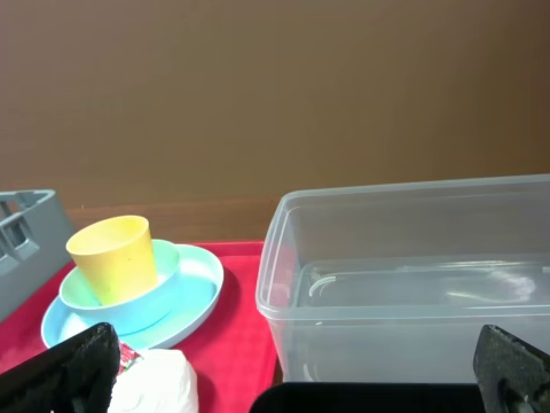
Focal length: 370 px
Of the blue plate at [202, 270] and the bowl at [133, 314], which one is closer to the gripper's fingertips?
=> the bowl
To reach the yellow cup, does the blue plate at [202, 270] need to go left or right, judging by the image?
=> left
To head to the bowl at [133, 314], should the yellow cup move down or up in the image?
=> down
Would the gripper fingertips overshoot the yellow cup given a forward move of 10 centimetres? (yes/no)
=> no
